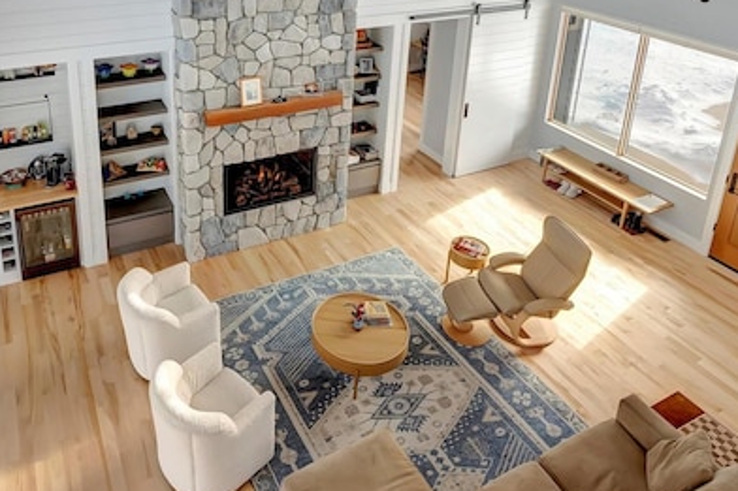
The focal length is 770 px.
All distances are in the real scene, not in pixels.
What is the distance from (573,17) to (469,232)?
305 centimetres

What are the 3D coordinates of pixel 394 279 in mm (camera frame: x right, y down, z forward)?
(252, 328, 7535)

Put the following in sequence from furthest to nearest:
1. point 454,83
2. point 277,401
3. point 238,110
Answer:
point 454,83 > point 238,110 > point 277,401

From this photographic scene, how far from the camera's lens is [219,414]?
4.80 meters

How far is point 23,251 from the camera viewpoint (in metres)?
7.17

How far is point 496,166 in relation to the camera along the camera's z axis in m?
10.1

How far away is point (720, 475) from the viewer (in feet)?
13.8

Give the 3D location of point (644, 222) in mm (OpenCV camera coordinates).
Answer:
(3176, -262, 8771)

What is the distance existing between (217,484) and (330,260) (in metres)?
3.22

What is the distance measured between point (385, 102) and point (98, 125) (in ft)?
10.2

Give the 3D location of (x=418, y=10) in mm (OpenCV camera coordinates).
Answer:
(545, -2562, 8289)

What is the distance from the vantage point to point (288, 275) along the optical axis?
7.56 m

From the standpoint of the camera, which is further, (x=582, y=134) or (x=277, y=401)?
(x=582, y=134)

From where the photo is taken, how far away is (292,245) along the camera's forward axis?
810 cm

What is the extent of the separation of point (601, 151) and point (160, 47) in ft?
17.3

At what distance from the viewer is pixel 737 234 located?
7938mm

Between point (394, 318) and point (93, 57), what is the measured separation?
3462mm

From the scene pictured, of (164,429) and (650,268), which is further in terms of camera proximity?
(650,268)

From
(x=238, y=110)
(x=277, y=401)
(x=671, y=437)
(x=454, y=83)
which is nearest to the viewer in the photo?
(x=671, y=437)

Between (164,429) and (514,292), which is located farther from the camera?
(514,292)

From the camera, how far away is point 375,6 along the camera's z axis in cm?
799

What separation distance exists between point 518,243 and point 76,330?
4.52m

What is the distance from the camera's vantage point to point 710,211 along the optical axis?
812 cm
